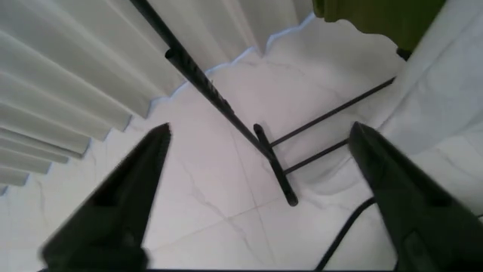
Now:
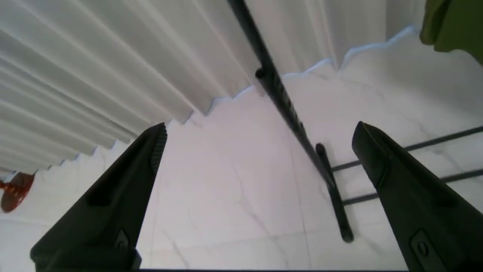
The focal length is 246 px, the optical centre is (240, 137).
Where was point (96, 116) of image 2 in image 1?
[22, 139]
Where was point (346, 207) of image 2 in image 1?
[287, 175]
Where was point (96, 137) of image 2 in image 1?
[27, 163]
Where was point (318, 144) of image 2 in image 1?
[254, 125]
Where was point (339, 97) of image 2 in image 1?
[267, 79]
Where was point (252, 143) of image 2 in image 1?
[195, 136]
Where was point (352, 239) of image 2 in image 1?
[296, 202]
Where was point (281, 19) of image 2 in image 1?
[200, 13]
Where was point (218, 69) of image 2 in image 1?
[149, 69]
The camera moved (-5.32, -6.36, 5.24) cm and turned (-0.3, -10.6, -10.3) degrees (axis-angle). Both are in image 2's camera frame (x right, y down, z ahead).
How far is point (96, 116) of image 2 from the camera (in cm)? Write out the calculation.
In image 1: (22, 139)
Lens distortion: too large to triangulate
Depth by eye ≈ 145.9 cm
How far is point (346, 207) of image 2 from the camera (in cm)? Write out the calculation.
In image 1: (287, 175)
Lens distortion: small
Corrected for the turn = (287, 175) rotated by (0.3, 10.6, 10.3) degrees = (328, 188)
Shift in y = 188 − 207 = -19 px
Pixels from centre = 188 − 137 = 51 px
Depth = (focal length × move down − pixels from centre × move ahead) ÷ shift = (246 × (-6.36) − 51 × 5.24) ÷ (-19) = (-1564.56 − 267.24) ÷ (-19) = -1831.8 ÷ (-19) = 96.4 cm
